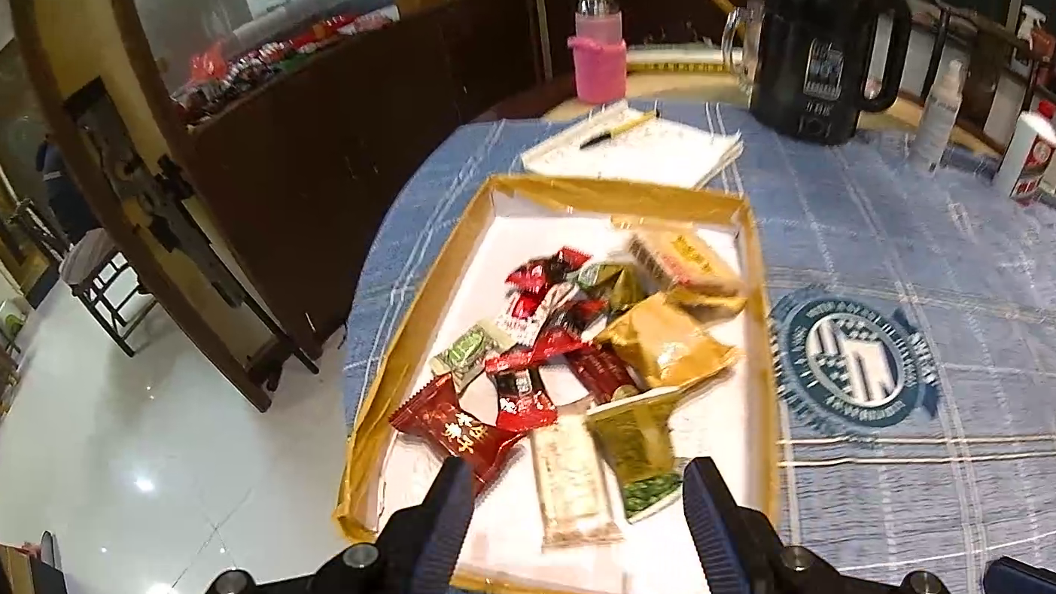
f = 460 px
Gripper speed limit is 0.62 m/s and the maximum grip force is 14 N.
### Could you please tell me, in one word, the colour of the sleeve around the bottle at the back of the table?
Pink

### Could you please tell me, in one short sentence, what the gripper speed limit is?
The gripper speed limit is 0.62 m/s.

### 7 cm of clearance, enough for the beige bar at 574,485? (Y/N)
Y

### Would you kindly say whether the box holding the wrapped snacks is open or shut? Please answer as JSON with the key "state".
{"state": "open"}

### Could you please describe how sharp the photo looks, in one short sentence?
The photo is somewhat soft, with fine details such as the small print on the wrappers looking blurred.

